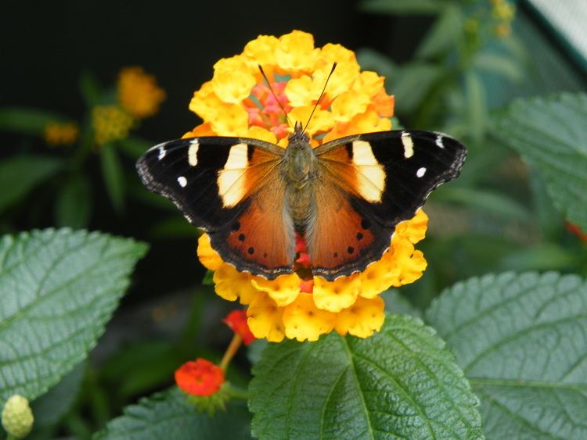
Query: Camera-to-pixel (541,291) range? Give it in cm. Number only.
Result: 17.7
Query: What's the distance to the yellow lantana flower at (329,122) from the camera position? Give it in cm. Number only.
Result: 16.5
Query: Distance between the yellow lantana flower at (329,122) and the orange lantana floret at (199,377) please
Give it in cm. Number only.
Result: 4.8
